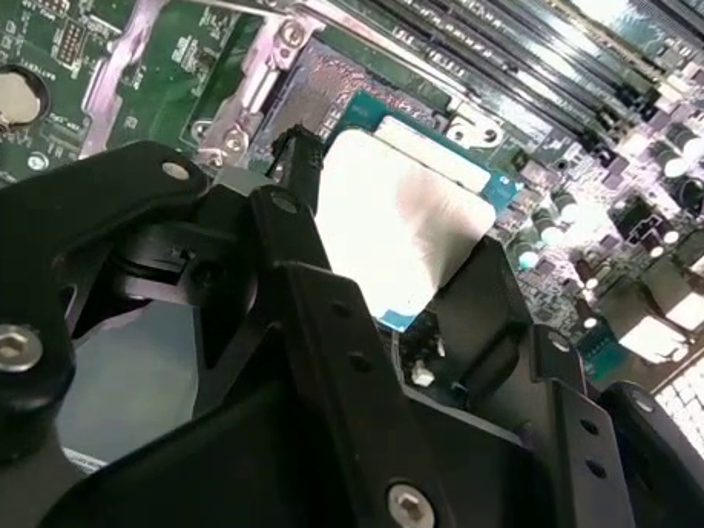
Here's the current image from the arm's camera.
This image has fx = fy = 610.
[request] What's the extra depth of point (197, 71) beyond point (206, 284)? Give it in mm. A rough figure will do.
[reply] 109 mm
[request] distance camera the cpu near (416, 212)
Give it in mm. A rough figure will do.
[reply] 148 mm
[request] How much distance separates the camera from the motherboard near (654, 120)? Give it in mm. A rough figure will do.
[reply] 209 mm
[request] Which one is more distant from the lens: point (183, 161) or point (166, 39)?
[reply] Point (166, 39)
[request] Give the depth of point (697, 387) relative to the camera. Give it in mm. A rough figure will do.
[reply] 242 mm
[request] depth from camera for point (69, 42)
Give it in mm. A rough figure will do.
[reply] 214 mm
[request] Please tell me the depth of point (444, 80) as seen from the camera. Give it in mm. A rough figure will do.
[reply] 219 mm
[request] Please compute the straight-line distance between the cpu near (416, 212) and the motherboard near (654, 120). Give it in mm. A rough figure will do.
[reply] 114 mm
